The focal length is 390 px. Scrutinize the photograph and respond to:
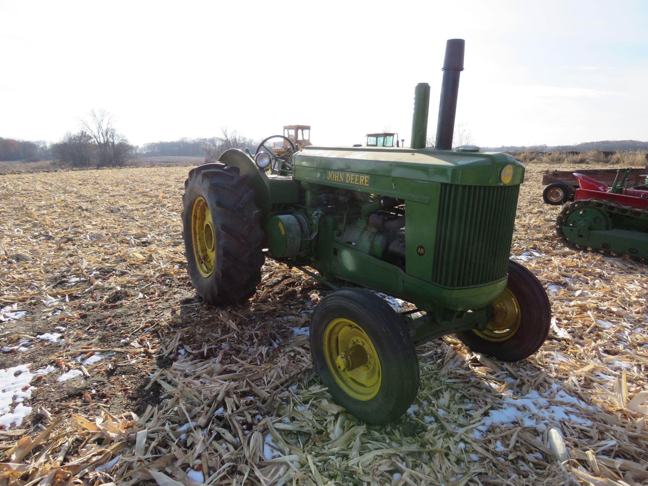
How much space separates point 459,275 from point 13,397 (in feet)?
11.2

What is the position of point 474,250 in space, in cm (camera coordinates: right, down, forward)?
(104, 5, 267)

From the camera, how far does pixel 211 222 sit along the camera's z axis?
4375 mm

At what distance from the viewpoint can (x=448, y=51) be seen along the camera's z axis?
2848 millimetres

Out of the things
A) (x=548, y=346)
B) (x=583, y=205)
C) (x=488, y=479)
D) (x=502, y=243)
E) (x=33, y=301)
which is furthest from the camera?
(x=583, y=205)

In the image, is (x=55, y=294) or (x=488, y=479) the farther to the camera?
(x=55, y=294)

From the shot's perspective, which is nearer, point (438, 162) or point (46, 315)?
point (438, 162)

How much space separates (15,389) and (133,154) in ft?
241

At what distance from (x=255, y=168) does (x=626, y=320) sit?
4.43 m

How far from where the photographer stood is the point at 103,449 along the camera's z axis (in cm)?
241

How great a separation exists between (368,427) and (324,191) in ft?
7.67

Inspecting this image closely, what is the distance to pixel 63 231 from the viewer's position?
293 inches

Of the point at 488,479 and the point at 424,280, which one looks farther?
the point at 424,280

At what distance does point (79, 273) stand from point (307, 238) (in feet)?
11.5

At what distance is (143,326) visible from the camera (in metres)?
3.97

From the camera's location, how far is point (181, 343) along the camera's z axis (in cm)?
366

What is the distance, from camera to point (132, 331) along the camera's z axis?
388 centimetres

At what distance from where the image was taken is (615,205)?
262 inches

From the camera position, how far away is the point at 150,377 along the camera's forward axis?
124 inches

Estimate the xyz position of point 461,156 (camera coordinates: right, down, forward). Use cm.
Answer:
(94, -59, 263)

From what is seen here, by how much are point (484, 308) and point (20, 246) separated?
7185 mm

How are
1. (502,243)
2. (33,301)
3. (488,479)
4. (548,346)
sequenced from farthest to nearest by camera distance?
(33,301), (548,346), (502,243), (488,479)

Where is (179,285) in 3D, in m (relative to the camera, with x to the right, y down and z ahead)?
(-1.89, 0.55, 5.04)
